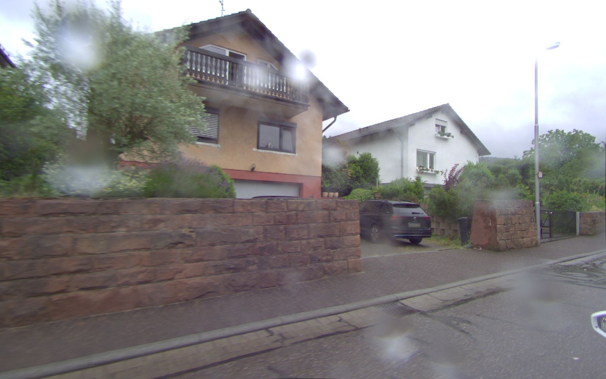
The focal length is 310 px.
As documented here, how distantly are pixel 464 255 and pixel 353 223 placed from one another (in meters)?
3.55

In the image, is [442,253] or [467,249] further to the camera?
[467,249]

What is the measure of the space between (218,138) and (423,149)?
15.7 m

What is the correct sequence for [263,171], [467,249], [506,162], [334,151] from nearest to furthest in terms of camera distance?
[467,249] → [263,171] → [334,151] → [506,162]

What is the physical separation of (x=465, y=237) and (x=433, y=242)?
0.98 metres

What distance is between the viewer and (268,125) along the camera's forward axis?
1687 centimetres

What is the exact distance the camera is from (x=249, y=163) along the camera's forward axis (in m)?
13.4

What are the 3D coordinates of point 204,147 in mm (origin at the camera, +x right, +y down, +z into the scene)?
(-4005, -1722, 12408)

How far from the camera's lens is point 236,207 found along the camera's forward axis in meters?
5.11

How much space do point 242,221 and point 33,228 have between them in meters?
2.63

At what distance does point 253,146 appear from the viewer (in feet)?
44.4

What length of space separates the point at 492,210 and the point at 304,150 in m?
8.41

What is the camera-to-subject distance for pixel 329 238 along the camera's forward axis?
591 centimetres

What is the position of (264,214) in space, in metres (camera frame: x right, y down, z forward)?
(-0.70, 0.38, 5.35)

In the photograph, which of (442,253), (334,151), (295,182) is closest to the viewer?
(442,253)

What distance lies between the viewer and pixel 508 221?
945cm

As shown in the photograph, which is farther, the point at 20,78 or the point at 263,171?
the point at 263,171

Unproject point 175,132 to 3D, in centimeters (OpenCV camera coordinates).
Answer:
(-257, -112, 613)

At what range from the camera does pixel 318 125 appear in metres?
15.4

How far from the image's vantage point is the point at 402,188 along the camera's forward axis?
52.5 ft

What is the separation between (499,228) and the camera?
30.1ft

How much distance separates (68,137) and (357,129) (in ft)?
73.9

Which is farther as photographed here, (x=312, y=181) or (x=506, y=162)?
(x=506, y=162)
